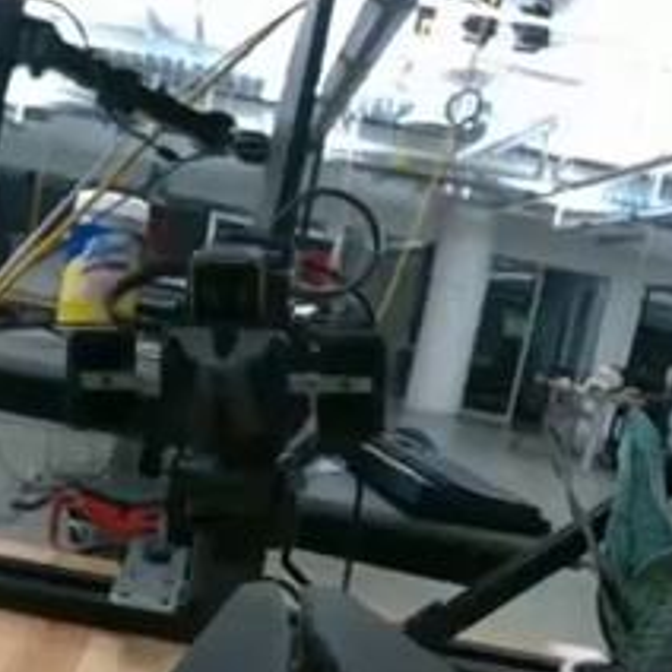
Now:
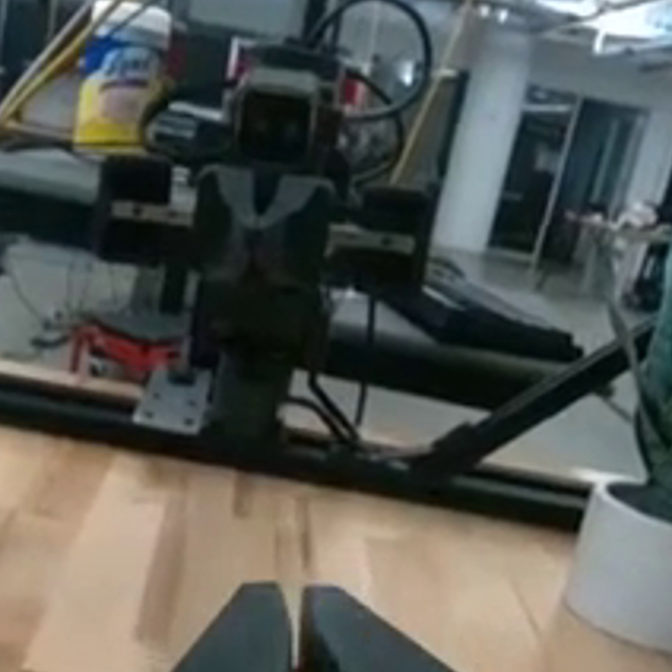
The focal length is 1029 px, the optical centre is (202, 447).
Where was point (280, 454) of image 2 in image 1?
hidden
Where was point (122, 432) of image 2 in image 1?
[98, 613]
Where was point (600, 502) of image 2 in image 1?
out of view
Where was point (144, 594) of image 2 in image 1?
out of view
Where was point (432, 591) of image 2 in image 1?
out of view
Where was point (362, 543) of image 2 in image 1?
out of view
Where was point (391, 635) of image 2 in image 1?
on the gripper
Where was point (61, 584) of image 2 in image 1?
out of view
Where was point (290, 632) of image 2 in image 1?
on the gripper
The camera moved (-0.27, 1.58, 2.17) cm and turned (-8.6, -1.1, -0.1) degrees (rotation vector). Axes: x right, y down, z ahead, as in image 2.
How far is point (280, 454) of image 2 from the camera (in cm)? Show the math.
Match in image 1: hidden, so can't triangulate
Depth ≈ 74.7 cm
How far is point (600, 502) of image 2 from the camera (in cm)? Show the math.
Match in image 1: out of view, so can't triangulate
Depth ≈ 61.2 cm
